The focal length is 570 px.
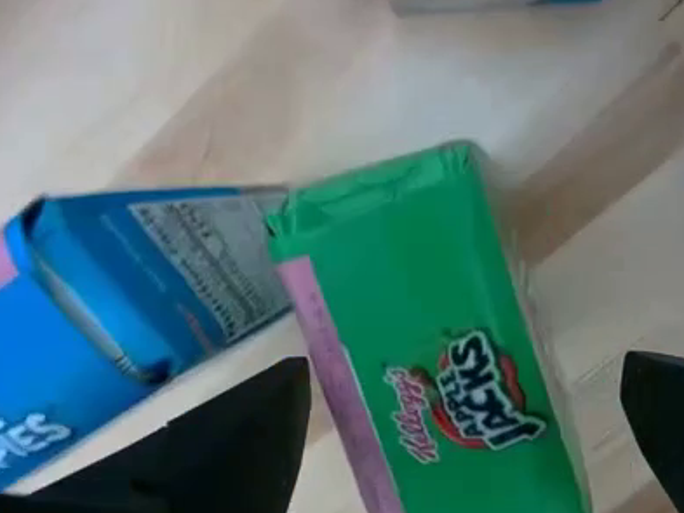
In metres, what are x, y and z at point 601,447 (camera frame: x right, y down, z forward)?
(0.101, 0.075, 0.205)

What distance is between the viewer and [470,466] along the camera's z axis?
8.6 centimetres

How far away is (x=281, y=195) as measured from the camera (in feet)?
0.689

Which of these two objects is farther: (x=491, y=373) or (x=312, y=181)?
(x=312, y=181)

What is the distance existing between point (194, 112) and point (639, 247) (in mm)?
173

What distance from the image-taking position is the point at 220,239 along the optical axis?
0.480ft

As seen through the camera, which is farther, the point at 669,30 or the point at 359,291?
the point at 669,30

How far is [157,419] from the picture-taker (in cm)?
24.8

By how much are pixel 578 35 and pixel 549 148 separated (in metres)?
0.039

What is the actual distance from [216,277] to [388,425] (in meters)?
0.062

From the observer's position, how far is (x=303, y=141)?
216 millimetres

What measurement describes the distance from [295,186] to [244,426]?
0.150 meters

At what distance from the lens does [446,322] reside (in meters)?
0.084

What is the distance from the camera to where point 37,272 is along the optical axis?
100 millimetres

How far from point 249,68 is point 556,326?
14.9cm

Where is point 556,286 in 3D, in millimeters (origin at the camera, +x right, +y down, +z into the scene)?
(80, 11, 201)

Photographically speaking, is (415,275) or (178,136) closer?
(415,275)

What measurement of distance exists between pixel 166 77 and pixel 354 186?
0.530 ft

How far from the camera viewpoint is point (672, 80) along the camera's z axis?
0.183m

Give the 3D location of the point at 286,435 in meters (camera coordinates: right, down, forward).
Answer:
(-0.009, 0.029, 0.093)

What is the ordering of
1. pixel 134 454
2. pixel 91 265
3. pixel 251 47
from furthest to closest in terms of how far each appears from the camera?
pixel 251 47
pixel 91 265
pixel 134 454

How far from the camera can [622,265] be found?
195 millimetres

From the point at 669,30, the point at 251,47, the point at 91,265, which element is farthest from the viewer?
the point at 251,47
